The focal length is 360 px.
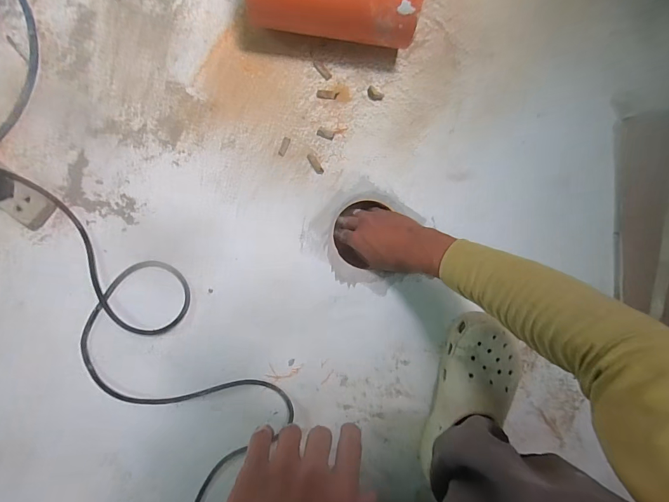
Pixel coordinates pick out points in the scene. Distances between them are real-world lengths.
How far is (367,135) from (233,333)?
347 millimetres

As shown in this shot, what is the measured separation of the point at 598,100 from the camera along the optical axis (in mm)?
537

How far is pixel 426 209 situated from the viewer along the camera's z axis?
0.530 m

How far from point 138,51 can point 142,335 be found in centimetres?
39.3

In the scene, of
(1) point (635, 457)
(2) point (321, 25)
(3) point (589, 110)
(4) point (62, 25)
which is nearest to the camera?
(1) point (635, 457)

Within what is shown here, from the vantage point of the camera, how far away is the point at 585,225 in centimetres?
55.1

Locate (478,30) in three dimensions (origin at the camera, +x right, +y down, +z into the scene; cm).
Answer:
(21.3, -32.5, 52.6)

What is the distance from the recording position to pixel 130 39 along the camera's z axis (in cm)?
49.2

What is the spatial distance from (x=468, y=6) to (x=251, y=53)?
1.070 ft

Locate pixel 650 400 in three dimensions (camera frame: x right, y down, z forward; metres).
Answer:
(0.205, 0.097, 0.231)

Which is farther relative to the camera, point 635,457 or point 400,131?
point 400,131

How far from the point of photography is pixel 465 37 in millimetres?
526

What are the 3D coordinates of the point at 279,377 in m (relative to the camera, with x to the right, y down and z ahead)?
(-0.080, 0.183, 0.516)

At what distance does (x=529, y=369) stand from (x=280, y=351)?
38.5 cm

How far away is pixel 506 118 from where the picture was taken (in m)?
0.536

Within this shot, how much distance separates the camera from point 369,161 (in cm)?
52.0

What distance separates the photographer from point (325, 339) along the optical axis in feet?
1.721

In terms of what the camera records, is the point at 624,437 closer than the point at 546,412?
Yes

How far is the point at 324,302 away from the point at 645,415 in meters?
0.364

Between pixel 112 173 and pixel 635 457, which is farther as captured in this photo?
pixel 112 173

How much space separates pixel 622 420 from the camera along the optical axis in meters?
0.239

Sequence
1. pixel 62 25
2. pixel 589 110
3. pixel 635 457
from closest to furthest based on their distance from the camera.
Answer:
pixel 635 457, pixel 62 25, pixel 589 110

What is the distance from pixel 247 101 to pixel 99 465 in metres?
0.560
